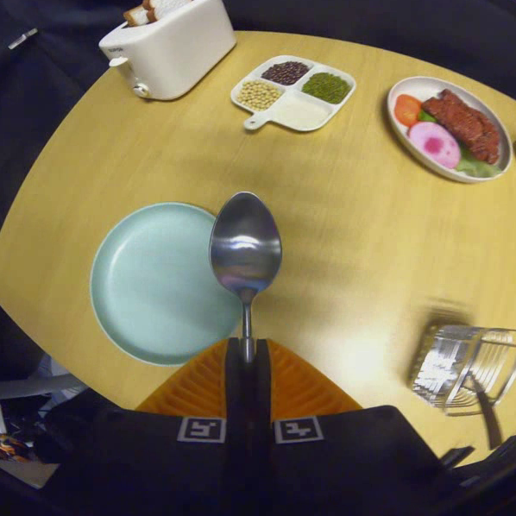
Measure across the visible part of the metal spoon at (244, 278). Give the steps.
Actual span ≈ 3.1 cm
Opposite edges: (216, 278), (273, 278)
Span in the image = 273 - 216 = 57 px
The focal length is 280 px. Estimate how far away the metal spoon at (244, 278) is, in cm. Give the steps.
Depth = focal length × actual span / span in the image = 280 × 3.1 / 57 = 15.2 cm
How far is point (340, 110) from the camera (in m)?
0.36
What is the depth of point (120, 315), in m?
0.31
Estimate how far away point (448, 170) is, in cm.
27.3
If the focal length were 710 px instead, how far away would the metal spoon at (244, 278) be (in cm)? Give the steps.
Depth = focal length × actual span / span in the image = 710 × 3.1 / 57 = 38.6 cm
